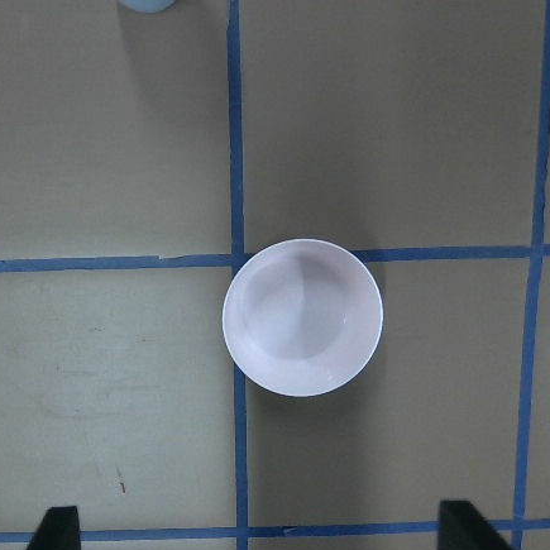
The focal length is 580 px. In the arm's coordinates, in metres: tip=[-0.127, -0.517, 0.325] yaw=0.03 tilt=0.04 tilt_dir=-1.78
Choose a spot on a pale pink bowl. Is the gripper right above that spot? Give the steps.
Pale pink bowl: pixel (301, 316)
Going straight down, the gripper lands at: (229, 322)
Offset right in the image ≈ 0.059 m
Offset up in the image ≈ 0.001 m
Image right, in the arm's axes = (cos(yaw), sin(yaw)) = (cos(0.03), sin(0.03)) = (1.000, 0.030)
Image up, in the arm's axes = (-sin(yaw), cos(yaw)) = (-0.030, 1.000)
Move = offset right × image right + offset up × image up = 0.059 × (1.000, 0.030) + 0.001 × (-0.030, 1.000) = (0.059, 0.003) m
Goal = tip + move = (-0.127, -0.517) + (0.059, 0.003) = (-0.068, -0.514) m
Length of the move = √(0.059² + 0.003²) = 0.059 m
Lined up (within 0.02 m)? 0.059 ≥ 0.02, so no
